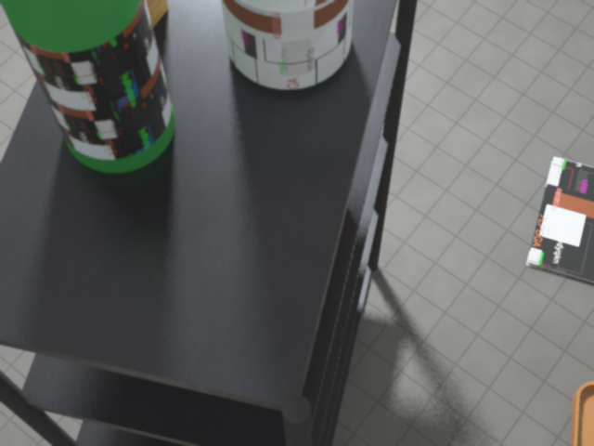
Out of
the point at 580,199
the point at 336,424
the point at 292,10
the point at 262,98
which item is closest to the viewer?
the point at 292,10

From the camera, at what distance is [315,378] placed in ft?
2.04

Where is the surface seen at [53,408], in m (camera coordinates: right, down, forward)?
(-0.162, 0.123, 0.616)

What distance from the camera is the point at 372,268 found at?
115.7cm

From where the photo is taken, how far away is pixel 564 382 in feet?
3.61

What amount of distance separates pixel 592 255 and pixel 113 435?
2.198 feet

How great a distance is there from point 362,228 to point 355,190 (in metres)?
0.16

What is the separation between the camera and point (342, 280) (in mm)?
652

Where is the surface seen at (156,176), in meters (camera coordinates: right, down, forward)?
(-0.078, -0.026, 0.515)

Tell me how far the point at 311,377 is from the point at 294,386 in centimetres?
16.2

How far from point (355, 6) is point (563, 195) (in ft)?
2.34

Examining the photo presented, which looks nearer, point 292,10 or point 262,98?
point 292,10

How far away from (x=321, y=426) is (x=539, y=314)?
47.2 centimetres

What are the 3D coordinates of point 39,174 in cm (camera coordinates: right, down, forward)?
(-14.4, -2.7, 51.7)

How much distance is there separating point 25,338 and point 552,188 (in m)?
0.87

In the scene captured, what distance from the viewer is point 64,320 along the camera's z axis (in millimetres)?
479

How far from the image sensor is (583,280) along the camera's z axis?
1156 mm

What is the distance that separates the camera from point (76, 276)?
49.0 centimetres

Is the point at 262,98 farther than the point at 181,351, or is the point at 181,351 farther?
the point at 262,98

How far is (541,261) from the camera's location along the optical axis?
1158 millimetres

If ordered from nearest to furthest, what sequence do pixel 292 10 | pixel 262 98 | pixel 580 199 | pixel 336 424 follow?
pixel 292 10
pixel 262 98
pixel 336 424
pixel 580 199

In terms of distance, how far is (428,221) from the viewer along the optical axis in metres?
1.20
